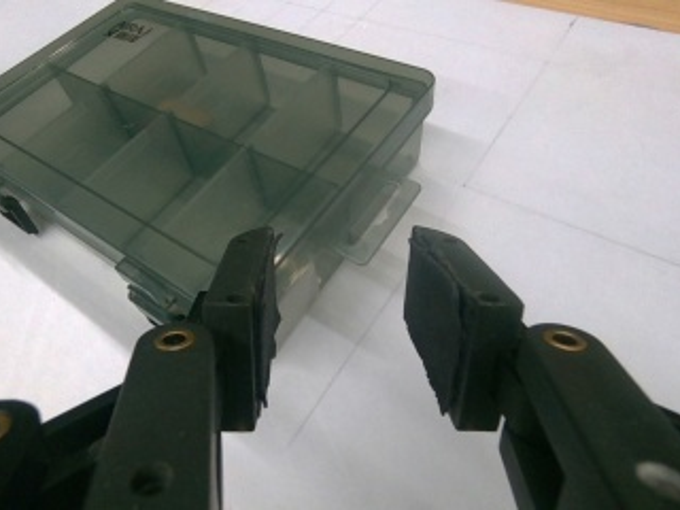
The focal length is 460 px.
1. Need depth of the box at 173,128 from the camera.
Around 204 millimeters.
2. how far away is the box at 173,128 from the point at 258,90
Around 58 millimeters.
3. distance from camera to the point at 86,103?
Around 215 millimeters.
